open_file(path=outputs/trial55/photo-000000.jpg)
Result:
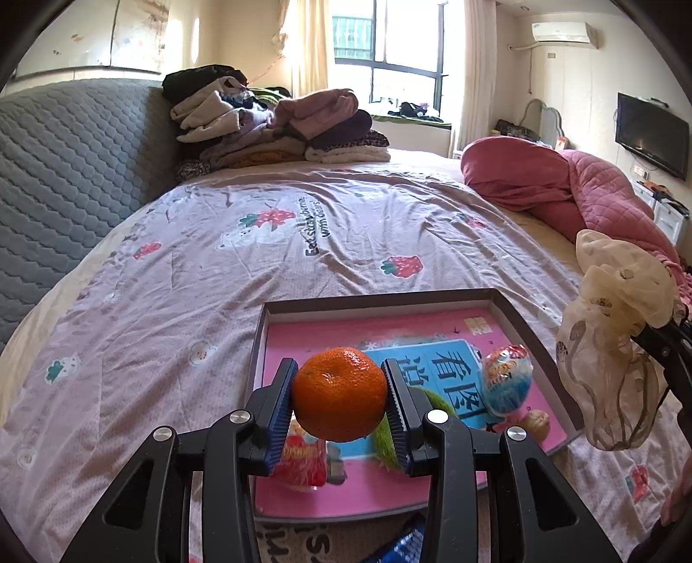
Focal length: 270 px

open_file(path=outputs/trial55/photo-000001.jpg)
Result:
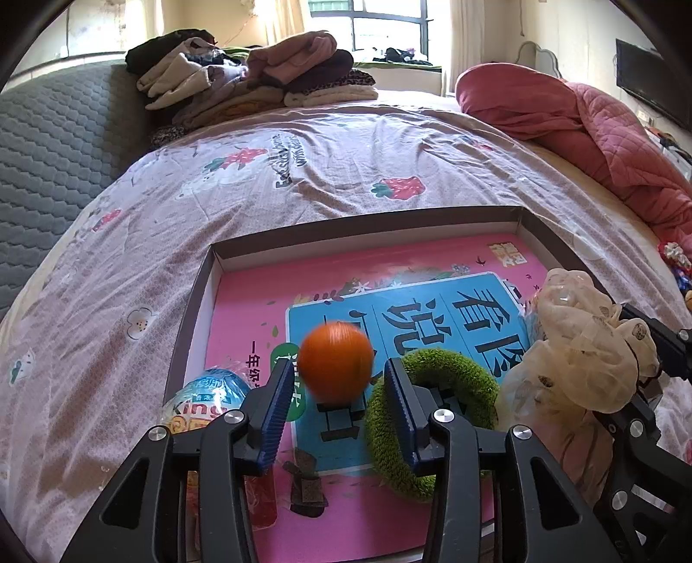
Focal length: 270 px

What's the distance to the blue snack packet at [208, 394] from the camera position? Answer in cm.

Around 9.4 centimeters.

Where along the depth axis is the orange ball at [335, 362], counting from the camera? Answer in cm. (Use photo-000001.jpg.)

Around 10.7 centimeters.

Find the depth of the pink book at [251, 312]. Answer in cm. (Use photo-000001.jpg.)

18.5 centimeters from the camera.

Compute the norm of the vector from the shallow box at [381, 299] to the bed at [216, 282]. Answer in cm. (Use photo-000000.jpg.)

About 23.5 centimeters.

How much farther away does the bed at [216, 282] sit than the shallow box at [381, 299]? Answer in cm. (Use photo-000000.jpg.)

Something like 4.8 centimeters.

